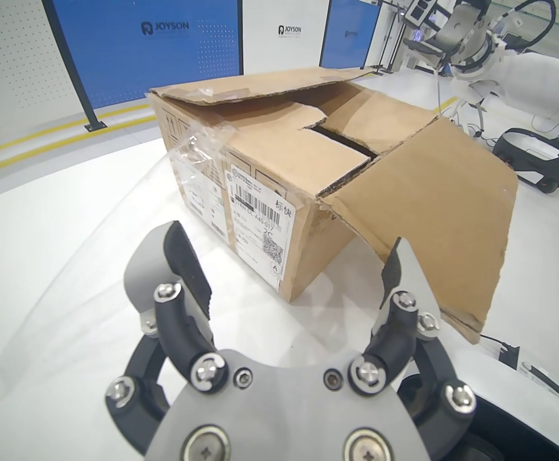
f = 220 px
[request] Compute the depth difference, the spot at (358, 168) minus the spot at (391, 228). In cm, please. Number only.
[reply] 2.3
[request] Depth of the spot at (77, 66) from the viewer? In cm, please. Number only.
[reply] 140.1
[request] How much more remote from the camera is the spot at (350, 138) than the spot at (375, 176)? In cm, please. Number only.
[reply] 13.2
[request] The spot at (151, 72) is how far from the camera? In cm, please. Number only.
[reply] 175.0
[request] what is distance of the spot at (130, 122) to the camera
In cm, please. Number only.
[reply] 174.0
[request] Between the spot at (391, 228) and the spot at (151, 72), what's the distance? In cm, please. Number only.
[reply] 238.3
[request] Next, the distance between the spot at (375, 176) and the spot at (77, 66). In cm, please. Number only.
[reply] 223.0
